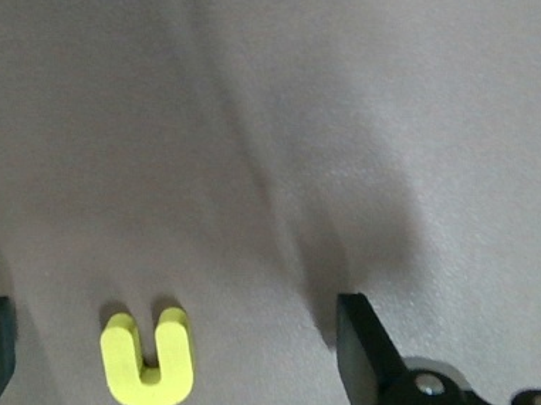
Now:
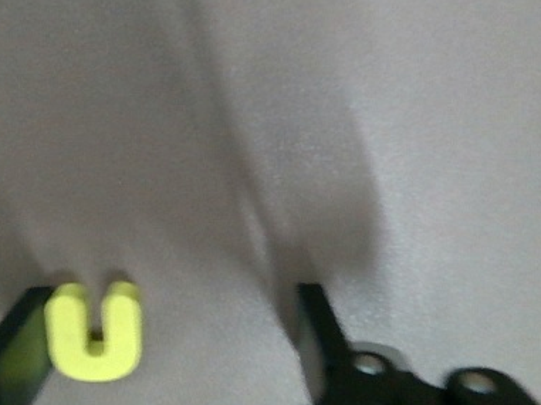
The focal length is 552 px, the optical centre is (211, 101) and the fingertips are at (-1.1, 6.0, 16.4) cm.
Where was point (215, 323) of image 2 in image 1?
[263, 343]
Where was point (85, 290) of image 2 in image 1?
[136, 319]
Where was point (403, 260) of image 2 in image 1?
[463, 282]
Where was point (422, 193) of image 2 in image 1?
[478, 213]
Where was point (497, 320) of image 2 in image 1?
out of view
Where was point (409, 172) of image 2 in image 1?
[463, 191]
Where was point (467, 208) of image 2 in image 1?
[527, 226]
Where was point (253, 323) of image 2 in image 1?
[299, 341]
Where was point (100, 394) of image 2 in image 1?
out of view
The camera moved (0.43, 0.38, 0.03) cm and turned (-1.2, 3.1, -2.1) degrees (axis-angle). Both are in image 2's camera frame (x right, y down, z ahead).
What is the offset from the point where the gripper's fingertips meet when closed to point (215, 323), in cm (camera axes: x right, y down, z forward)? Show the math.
Same point in image 1: (263, 343)
Lens distortion: small
Without the rotation = (263, 343) rotated by (1.2, -3.1, 2.1) degrees = (224, 330)
Disparity in x = 224 − 215 = 9 px, too small to triangulate
Depth ≈ 14.9 cm
Right of the camera = (x − centre x) × depth / focal length = (215 − 211) × 14.9 / 552 = 0.1 cm
Down from the camera = (y − centre y) × depth / focal length = (323 − 101) × 14.9 / 552 = 6.0 cm
Offset = (right, down, depth) − fingertips = (0.1, 6.0, 14.9) − (-1.1, 6.0, 16.4) = (1.2, 0.0, -1.5) cm
Would closing now pinch that exact spot? yes
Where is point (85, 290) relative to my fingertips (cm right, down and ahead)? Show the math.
Same point in image 1: (136, 319)
Lens distortion: small
Without the rotation = (136, 319) rotated by (1.2, -3.1, 2.1) degrees = (98, 304)
Disparity in y = 304 − 290 = 14 px
Pixels from centre = 304 − 101 = 203 px
Depth = (focal length × move down − pixels from centre × move ahead) / disparity = (552 × 0.38 − 203 × 0.03) / 14 = (209.76 − 6.09) / 14 = 203.67 / 14 = 14.5 cm
Right of the camera = (x − centre x) × depth / focal length = (85 − 211) × 14.5 / 552 = -3.3 cm
Down from the camera = (y − centre y) × depth / focal length = (290 − 101) × 14.5 / 552 = 5.0 cm
Offset = (right, down, depth) − fingertips = (-3.3, 5.0, 14.5) − (-1.1, 6.0, 16.4) = (-2.2, -1.0, -1.9) cm
Would closing now pinch that exact spot? maybe
